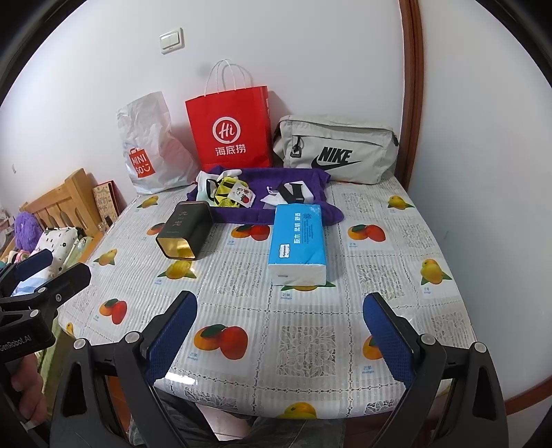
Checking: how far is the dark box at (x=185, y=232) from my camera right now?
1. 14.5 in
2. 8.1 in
1. 14.5 in
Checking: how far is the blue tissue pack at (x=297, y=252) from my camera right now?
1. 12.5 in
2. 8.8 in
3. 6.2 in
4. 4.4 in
1. 12.5 in
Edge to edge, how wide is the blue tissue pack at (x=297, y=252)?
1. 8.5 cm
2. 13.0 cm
1. 8.5 cm
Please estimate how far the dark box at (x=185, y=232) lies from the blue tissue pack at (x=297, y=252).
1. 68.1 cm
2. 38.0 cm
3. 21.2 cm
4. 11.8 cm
3. 21.2 cm
